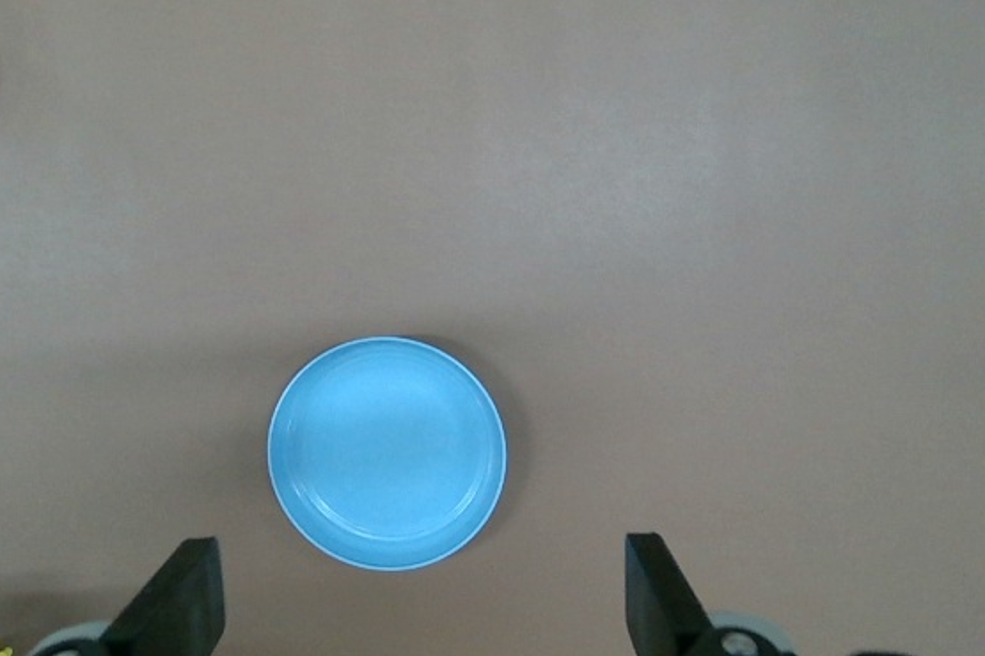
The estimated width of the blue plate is 197 mm.
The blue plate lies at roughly 582 mm from the camera.
